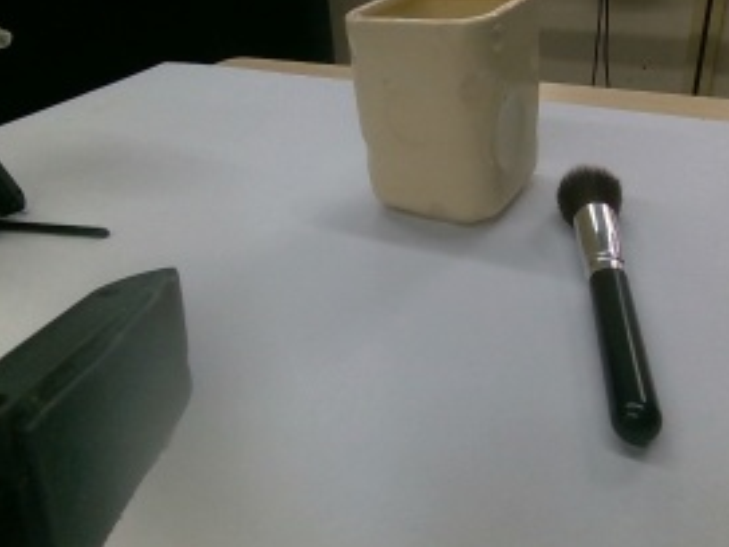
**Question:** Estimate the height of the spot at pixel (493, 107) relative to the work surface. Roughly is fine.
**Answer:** It's 7 centimetres up.

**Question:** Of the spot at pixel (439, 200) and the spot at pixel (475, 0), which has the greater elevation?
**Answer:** The spot at pixel (475, 0) is higher.

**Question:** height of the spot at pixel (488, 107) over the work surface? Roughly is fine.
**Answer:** It's 7 centimetres up.

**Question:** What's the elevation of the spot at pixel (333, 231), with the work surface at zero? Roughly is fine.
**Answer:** Its height is 0 centimetres.

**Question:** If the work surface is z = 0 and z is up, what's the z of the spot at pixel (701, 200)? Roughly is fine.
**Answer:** It's 0 centimetres up.

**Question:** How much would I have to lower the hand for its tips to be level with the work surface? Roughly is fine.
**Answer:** The tips are 10 centimetres up.

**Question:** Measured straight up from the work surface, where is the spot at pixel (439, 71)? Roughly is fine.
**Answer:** Its height is 9 centimetres.

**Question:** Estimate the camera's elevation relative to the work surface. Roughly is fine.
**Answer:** The camera is at 17 centimetres.

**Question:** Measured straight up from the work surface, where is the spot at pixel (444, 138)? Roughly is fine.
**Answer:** Its height is 5 centimetres.

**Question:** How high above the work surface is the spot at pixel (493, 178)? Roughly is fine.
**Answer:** Its height is 3 centimetres.

